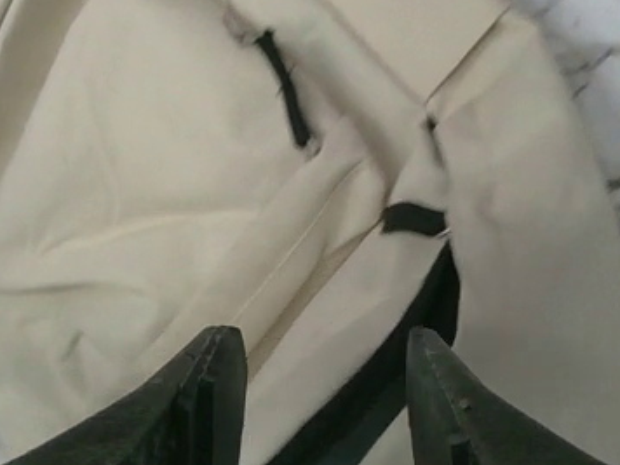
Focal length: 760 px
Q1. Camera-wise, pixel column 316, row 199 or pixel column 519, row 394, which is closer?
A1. Pixel column 519, row 394.

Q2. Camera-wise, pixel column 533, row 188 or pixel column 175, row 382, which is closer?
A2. Pixel column 175, row 382.

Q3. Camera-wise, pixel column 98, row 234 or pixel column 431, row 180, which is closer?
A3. Pixel column 431, row 180.

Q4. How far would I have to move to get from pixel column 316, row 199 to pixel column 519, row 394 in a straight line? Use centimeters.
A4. Around 10.8cm.

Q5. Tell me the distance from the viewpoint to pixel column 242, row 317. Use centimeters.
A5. Around 31.3cm.

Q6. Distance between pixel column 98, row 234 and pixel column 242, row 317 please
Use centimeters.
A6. Around 10.3cm.

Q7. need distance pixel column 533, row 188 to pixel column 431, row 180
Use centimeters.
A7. Around 3.6cm.

